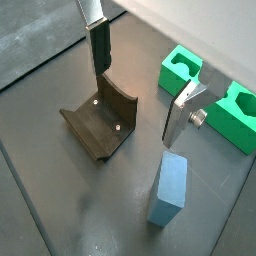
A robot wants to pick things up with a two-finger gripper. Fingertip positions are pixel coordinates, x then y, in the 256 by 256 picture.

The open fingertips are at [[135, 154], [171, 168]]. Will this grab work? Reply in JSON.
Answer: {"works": false, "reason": "finger_hits_object"}

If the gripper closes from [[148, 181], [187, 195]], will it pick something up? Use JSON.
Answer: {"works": true}

